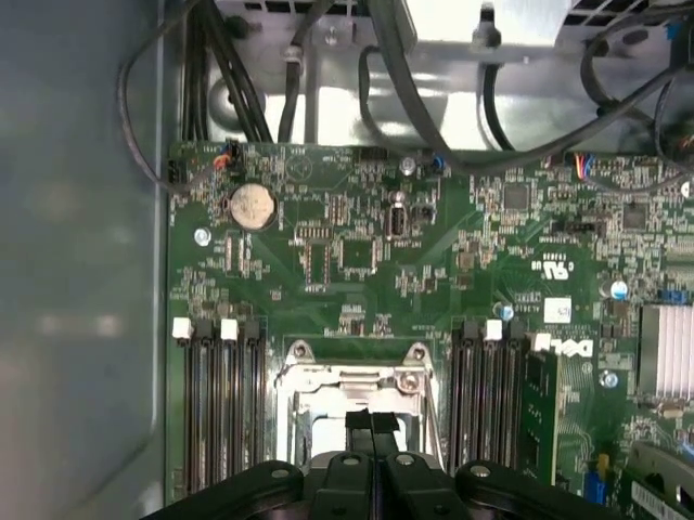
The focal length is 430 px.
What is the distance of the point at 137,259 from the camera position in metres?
0.178

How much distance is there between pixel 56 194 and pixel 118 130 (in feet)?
0.148

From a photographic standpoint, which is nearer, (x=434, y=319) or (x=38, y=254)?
(x=38, y=254)

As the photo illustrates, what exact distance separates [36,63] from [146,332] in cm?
11.2

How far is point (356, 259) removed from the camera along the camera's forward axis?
204 millimetres

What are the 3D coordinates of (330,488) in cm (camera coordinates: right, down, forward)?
(-0.4, 5.2, 9.9)

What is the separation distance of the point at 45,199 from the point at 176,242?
0.269 feet

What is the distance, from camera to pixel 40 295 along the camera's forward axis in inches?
4.71

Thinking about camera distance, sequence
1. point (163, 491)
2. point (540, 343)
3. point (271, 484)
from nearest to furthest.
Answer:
point (271, 484)
point (540, 343)
point (163, 491)

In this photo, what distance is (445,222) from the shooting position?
205 millimetres

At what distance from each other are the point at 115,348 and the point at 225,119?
121 millimetres

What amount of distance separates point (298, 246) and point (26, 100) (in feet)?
0.379

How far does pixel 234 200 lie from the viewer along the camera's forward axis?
19.6cm

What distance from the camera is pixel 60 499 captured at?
13.1cm

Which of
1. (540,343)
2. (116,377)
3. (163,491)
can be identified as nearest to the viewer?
(116,377)

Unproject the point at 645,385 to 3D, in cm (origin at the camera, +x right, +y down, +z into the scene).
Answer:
(14.3, 5.8, 20.3)

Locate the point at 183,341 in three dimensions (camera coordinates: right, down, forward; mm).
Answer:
(-72, 34, 189)

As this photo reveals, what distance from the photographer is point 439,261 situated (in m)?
0.205

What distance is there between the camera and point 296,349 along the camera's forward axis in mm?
205

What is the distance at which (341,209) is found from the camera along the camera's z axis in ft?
0.667

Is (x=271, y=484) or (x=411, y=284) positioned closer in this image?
(x=271, y=484)

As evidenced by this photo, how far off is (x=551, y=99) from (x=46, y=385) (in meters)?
0.246

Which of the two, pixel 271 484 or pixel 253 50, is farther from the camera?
pixel 253 50
